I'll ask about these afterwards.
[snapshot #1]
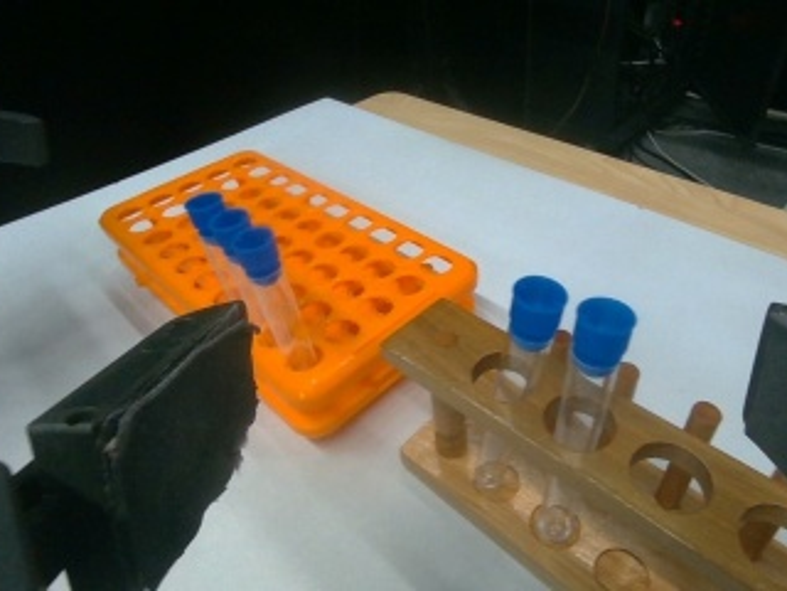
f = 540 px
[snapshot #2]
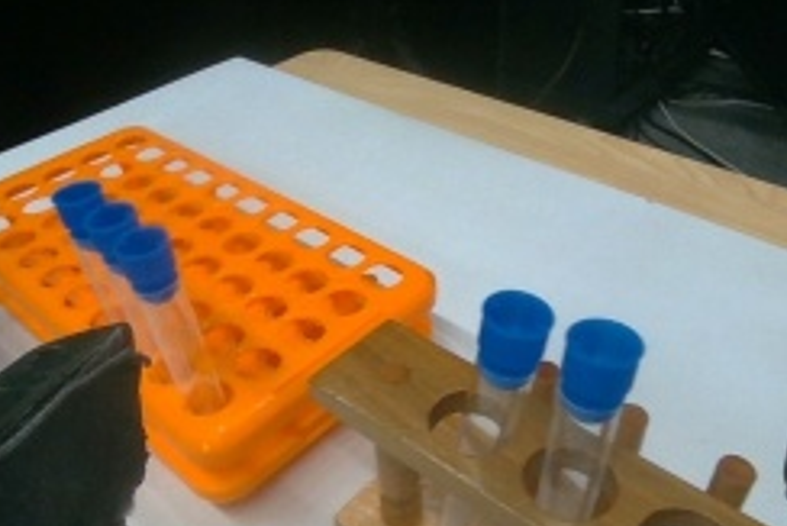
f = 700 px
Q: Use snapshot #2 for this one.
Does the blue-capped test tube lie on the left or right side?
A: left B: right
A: B
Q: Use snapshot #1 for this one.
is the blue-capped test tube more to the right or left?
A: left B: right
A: B
